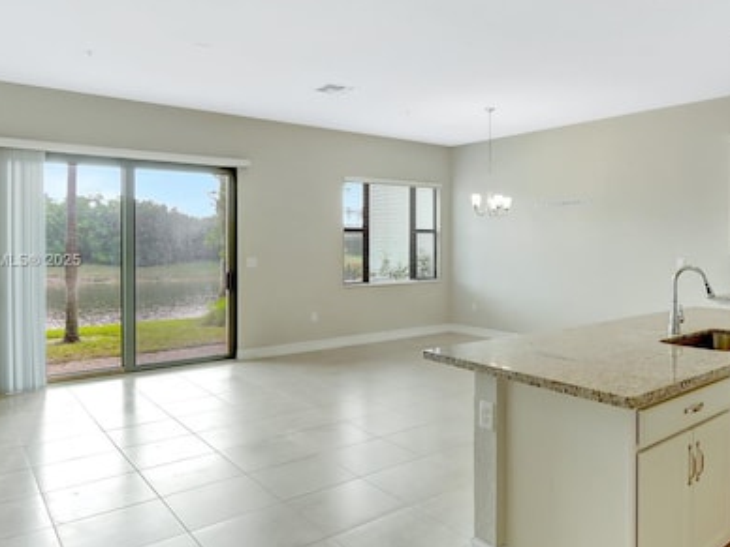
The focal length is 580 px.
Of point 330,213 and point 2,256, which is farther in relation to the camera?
point 330,213

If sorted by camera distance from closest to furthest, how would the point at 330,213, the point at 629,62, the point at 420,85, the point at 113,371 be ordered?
the point at 629,62 → the point at 420,85 → the point at 113,371 → the point at 330,213

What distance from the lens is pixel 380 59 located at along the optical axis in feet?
15.0

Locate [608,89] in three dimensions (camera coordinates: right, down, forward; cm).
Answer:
(229, -173, 519)

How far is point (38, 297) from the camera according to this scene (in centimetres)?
583

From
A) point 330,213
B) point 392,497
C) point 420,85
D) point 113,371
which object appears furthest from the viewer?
point 330,213

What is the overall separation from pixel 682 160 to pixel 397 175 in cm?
377

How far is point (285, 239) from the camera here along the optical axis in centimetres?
731

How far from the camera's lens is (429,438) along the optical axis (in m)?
4.11

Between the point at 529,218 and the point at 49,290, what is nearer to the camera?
the point at 49,290

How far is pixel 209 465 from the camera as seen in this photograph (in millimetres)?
3826

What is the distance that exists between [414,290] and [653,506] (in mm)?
6594

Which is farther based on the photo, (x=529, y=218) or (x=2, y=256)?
(x=529, y=218)

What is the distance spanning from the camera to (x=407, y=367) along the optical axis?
6383 millimetres

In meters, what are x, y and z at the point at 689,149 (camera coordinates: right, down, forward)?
(3.36, -1.29, 5.62)

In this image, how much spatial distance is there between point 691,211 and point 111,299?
600 cm

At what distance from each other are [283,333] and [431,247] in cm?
270

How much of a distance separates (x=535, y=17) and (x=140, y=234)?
15.0 ft

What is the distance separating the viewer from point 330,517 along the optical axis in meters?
3.03

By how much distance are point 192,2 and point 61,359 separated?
4.03 m

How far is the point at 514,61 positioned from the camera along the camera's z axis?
4473mm

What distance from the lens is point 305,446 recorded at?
408 cm

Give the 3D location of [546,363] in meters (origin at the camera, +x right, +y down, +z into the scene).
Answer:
(0.72, 0.35, 2.23)
